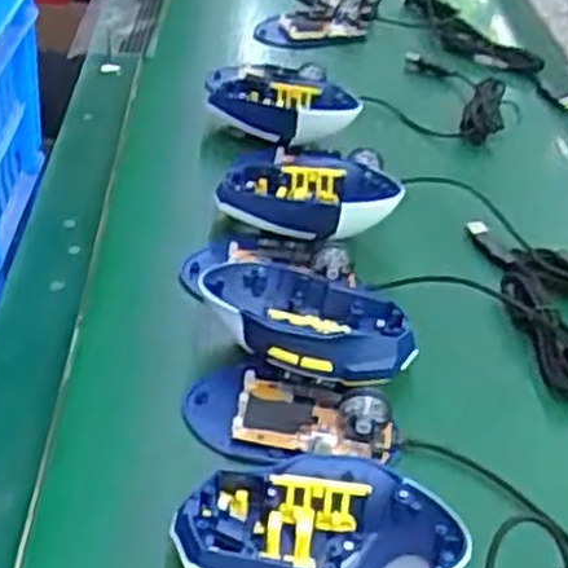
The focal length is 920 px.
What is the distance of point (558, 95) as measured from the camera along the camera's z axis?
80.9 cm

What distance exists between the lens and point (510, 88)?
81.3cm

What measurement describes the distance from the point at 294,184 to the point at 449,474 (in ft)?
0.781

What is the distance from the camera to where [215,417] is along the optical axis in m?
0.485

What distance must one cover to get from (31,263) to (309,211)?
0.182m

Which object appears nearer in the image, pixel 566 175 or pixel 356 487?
pixel 356 487

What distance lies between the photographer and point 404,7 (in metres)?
0.964

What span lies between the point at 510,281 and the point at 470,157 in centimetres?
17.8

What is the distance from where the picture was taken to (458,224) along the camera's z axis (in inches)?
25.67

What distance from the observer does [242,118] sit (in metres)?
0.693

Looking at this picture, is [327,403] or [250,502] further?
[327,403]

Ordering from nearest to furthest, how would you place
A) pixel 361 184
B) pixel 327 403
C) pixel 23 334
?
pixel 327 403
pixel 23 334
pixel 361 184

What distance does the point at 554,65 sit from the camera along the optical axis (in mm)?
880

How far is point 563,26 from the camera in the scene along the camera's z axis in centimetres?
95.5

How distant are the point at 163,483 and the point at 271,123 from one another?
1.040ft

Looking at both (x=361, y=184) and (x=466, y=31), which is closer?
(x=361, y=184)

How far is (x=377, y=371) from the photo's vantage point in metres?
0.493

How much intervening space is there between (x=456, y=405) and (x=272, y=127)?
0.263m

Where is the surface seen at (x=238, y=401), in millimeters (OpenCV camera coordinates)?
(-24, 61, 481)

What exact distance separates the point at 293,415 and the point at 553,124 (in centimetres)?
45.1

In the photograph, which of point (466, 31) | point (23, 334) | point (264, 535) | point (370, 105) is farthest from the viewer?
point (466, 31)

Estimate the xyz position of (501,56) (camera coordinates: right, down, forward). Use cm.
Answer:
(19.7, -20.8, 86.0)

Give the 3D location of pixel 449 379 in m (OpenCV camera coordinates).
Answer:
(0.092, 0.054, 0.531)
